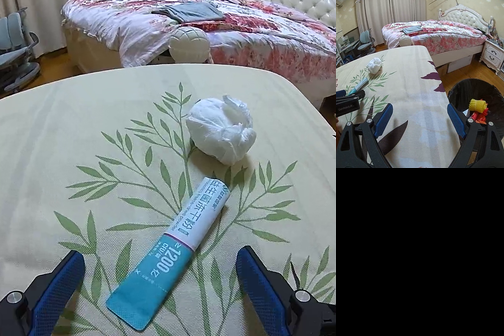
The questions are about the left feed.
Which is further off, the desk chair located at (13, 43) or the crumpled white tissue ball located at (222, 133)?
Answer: the desk chair
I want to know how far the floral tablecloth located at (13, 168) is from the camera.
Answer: 15.5 cm
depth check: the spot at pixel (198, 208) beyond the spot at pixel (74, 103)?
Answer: nope
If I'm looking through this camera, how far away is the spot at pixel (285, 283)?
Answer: 7.4 cm
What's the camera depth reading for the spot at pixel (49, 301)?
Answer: 6.6 cm
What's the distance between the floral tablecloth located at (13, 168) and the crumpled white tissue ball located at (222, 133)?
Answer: 17.0 cm
